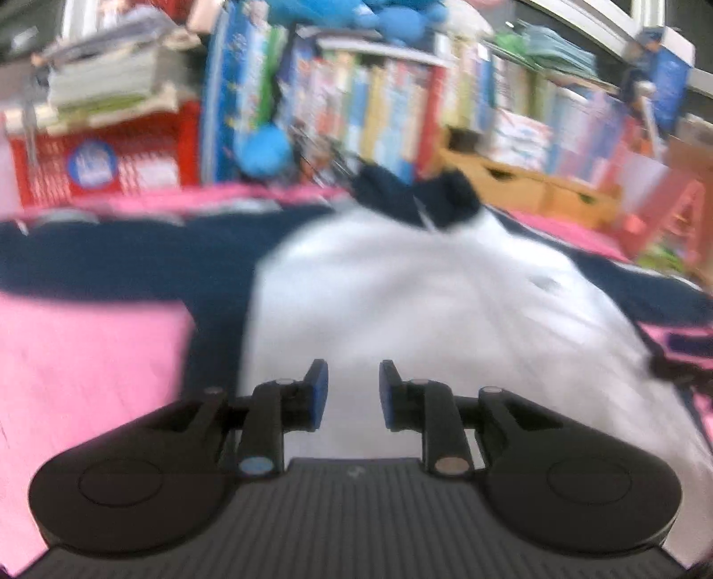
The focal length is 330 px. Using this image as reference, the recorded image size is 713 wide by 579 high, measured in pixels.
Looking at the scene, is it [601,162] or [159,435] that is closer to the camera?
[159,435]

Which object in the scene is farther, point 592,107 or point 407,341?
point 592,107

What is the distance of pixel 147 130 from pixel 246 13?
21.0 centimetres

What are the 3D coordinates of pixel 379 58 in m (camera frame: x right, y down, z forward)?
(0.035, -0.351, 0.417)

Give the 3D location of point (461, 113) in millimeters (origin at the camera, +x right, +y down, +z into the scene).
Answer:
(186, -311, 512)

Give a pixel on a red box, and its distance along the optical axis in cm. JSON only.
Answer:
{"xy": [111, 161], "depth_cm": 36.4}

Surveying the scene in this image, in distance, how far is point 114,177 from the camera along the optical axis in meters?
0.38

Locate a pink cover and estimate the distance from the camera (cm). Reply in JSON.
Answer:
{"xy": [80, 356], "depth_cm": 17.2}

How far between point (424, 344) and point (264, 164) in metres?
0.32

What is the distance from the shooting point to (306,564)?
36mm

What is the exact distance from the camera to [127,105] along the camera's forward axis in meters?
0.28

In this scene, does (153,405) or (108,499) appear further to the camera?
(153,405)

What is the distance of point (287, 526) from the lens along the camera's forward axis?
1.71 inches

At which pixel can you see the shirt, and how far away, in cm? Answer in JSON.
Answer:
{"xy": [379, 311], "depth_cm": 25.1}

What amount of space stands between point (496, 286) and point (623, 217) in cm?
50.4

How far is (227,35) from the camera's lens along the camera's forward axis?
320 mm

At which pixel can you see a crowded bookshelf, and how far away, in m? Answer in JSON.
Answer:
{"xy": [401, 102], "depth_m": 0.462}

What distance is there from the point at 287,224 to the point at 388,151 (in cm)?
25.7

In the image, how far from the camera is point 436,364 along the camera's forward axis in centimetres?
21.3

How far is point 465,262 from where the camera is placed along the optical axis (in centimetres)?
34.3

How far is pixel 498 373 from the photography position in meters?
0.21
